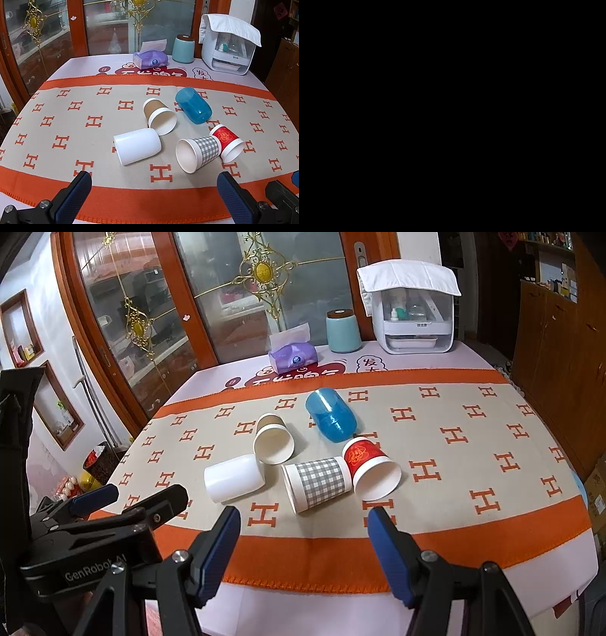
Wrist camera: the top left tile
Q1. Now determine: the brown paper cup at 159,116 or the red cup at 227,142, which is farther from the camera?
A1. brown paper cup

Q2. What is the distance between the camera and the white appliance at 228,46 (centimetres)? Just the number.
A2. 56.8

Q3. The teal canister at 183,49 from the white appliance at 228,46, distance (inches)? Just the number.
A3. 8.9

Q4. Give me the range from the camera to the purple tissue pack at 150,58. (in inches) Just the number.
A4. 23.3

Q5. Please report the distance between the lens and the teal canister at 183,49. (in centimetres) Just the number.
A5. 62.9

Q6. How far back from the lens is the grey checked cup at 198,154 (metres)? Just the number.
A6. 0.271

